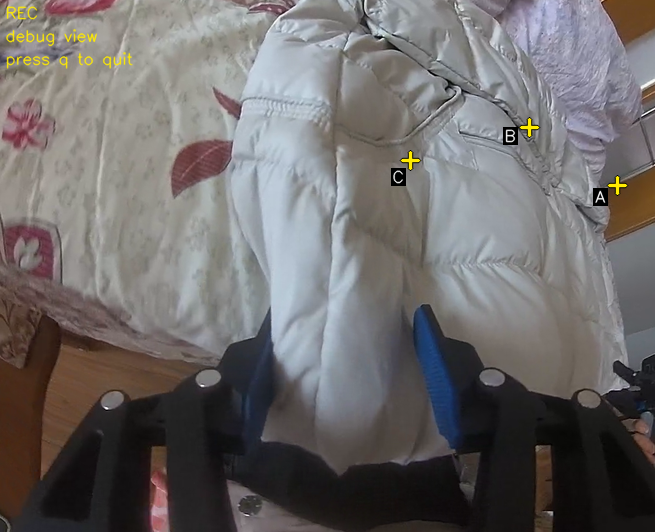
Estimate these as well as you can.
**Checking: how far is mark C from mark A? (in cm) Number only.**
197

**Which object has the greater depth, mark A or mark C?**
mark A

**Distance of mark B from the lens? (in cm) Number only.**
26

